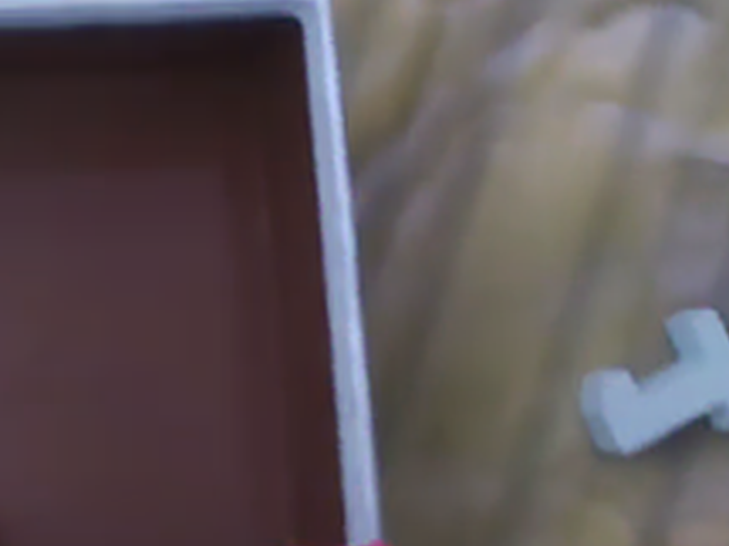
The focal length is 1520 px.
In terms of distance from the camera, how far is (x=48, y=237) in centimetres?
36.4

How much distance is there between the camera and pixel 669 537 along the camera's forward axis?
40.0 cm

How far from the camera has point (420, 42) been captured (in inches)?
15.48

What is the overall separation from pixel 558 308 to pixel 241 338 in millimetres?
84

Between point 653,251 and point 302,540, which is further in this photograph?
point 653,251

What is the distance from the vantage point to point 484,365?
39.1 centimetres

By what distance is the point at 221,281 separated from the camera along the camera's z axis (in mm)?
374

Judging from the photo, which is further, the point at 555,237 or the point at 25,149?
the point at 555,237

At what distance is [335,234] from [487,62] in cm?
10.0

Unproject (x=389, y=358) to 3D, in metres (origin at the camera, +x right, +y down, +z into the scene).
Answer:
(0.006, 0.022, 0.385)

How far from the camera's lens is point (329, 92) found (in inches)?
12.45

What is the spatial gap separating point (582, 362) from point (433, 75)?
0.276 ft

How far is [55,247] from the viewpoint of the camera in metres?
0.36

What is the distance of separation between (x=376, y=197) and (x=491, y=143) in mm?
35

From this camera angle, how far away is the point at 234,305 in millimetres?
374

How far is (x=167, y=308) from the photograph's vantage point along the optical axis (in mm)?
370

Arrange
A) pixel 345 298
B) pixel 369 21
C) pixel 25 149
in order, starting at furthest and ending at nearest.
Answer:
pixel 369 21, pixel 25 149, pixel 345 298

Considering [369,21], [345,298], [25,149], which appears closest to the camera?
[345,298]

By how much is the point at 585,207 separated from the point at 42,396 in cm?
14.8

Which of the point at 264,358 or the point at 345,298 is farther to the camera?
the point at 264,358

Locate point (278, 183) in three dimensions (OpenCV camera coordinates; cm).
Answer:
(-2.1, -2.2, 37.0)

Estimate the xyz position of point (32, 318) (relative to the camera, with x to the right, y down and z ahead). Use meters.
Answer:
(-0.079, 0.011, 0.362)

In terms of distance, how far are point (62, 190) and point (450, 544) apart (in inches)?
5.14
